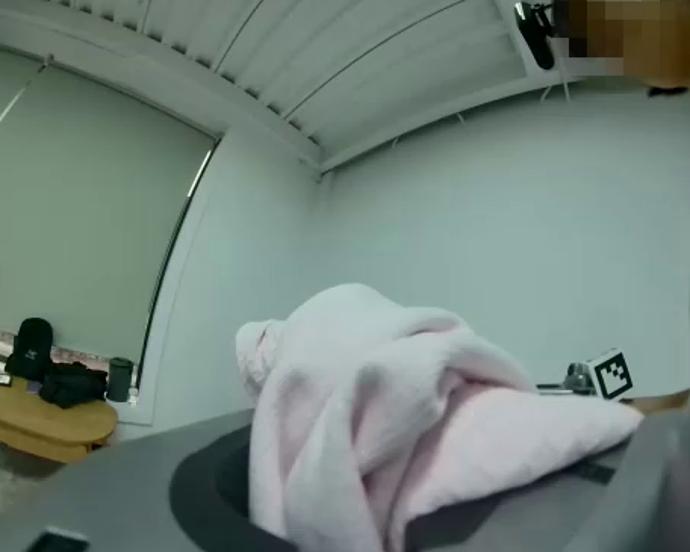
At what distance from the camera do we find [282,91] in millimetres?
1528

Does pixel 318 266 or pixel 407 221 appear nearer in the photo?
pixel 407 221

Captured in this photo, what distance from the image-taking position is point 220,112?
1459 mm

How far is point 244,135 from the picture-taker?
1615 mm

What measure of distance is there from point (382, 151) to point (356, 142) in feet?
0.749

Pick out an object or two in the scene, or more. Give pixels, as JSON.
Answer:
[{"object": "cloth", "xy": [407, 424]}]

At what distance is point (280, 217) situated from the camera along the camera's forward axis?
185.2 centimetres

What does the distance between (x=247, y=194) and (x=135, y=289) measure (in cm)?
106.5

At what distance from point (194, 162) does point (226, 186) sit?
37.4 centimetres

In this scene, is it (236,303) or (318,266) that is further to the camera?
(318,266)

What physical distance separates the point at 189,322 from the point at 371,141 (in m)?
1.910

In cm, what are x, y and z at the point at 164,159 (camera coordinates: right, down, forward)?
(-131.9, -88.6, 130.5)

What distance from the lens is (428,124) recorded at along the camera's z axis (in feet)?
5.084

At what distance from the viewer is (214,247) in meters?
1.433

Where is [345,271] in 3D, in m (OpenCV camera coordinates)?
(0.006, -0.033, 1.634)

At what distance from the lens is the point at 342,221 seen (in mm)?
1839

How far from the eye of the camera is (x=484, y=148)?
118.9 cm
